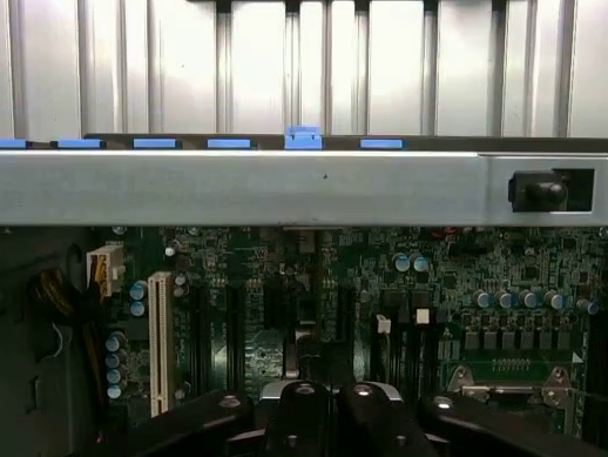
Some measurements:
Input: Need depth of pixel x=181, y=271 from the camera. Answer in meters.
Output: 0.250 m
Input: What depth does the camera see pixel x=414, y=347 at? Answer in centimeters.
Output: 26.0 cm
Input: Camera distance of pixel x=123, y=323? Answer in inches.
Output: 10.1 in
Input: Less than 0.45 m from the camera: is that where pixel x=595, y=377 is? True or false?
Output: True
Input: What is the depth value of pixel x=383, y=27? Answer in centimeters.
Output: 26.0 cm
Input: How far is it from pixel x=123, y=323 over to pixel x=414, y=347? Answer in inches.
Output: 6.4 in
